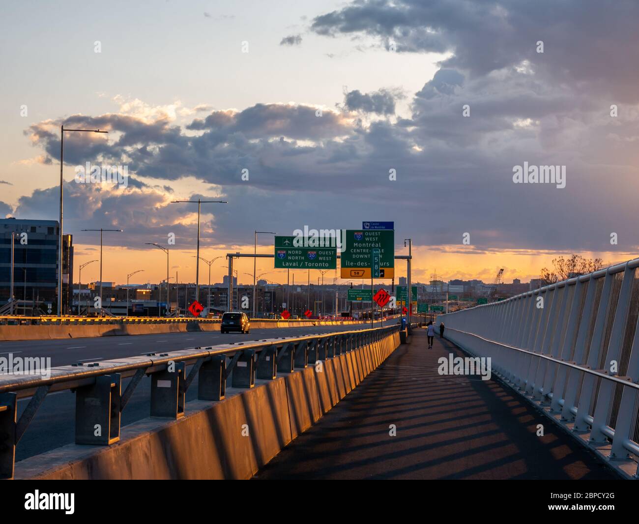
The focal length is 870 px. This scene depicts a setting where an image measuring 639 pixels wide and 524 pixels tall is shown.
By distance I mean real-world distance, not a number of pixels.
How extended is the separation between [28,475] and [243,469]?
14.2 ft

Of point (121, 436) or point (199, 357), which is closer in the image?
point (121, 436)

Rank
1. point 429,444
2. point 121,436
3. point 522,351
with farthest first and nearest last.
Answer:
1. point 522,351
2. point 429,444
3. point 121,436

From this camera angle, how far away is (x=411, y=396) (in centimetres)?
2069

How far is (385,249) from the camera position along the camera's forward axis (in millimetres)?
59406

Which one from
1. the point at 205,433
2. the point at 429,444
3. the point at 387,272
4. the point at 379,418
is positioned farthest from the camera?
the point at 387,272

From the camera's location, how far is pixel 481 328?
4262cm

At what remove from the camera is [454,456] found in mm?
11336

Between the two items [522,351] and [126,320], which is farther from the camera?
[126,320]

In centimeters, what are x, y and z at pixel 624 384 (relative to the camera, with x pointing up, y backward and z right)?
(-157, -1113, 390)

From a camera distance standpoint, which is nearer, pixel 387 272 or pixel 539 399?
pixel 539 399

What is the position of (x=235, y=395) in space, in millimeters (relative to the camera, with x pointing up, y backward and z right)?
(-1504, -9797, -950)

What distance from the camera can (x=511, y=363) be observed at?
26.7 metres

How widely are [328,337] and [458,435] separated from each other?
600 centimetres

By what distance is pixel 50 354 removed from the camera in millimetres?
28109

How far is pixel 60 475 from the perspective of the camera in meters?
5.14

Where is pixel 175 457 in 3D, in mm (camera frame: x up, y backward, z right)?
(-1598, -7113, -1180)

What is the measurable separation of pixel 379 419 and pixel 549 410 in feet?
13.4

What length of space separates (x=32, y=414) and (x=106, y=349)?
27.7 m

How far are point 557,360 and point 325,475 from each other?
858 centimetres

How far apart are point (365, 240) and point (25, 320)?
920 inches

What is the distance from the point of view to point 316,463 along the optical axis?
1053 cm

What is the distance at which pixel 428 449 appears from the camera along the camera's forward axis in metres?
12.0
